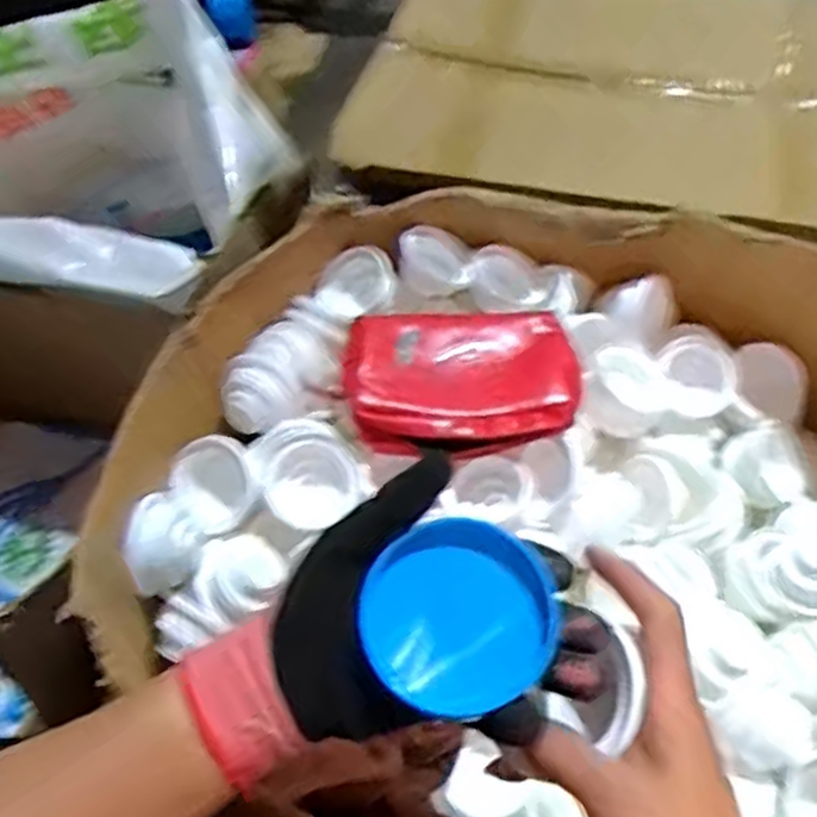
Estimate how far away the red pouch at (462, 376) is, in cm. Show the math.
Edge pixels: (341, 389), (583, 383)
Real span ≈ 19.5 cm
Apparent span = √((583 − 341)² + (389 − 383)²) = 242 px
Focal length ≈ 850 px
Distance = focal length × real span / apparent span = 850 × 19.5 / 242 = 68.5 cm
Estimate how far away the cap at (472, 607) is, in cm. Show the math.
Edge pixels: (461, 516), (463, 723)
Real span ≈ 8.8 cm
Apparent span = √((463 − 461)² + (723 − 516)²) = 207 px
Distance = focal length × real span / apparent span = 850 × 8.8 / 207 = 36.1 cm
